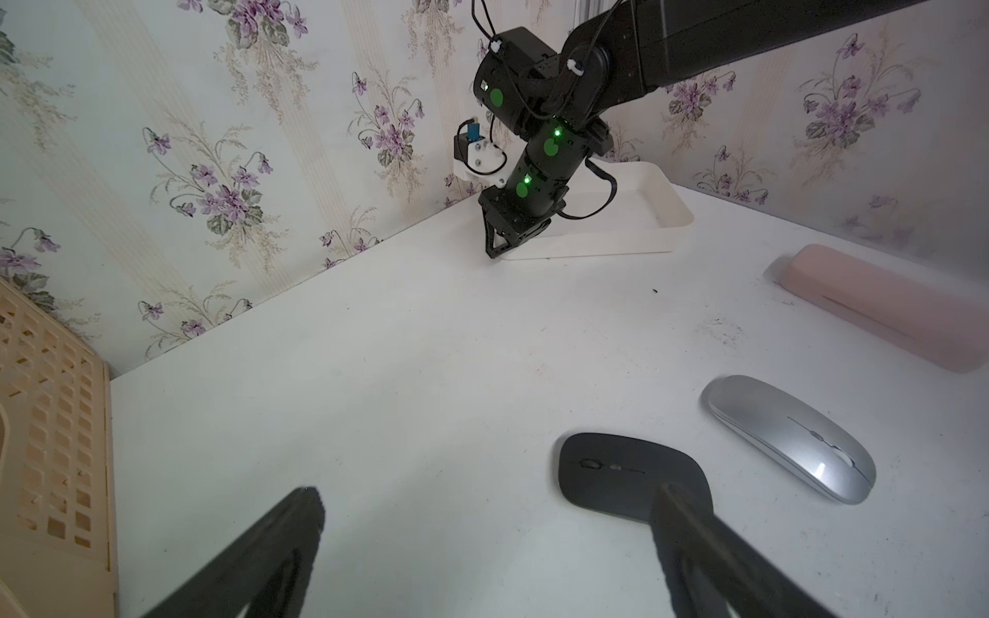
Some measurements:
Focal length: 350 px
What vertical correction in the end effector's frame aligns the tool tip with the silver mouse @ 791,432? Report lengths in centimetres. down 12.5
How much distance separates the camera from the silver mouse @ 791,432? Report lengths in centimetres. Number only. 28.0
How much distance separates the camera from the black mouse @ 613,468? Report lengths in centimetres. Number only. 26.9
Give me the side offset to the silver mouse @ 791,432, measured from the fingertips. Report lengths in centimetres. right 24.5
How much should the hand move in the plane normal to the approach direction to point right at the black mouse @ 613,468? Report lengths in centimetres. right 9.6, down 14.0
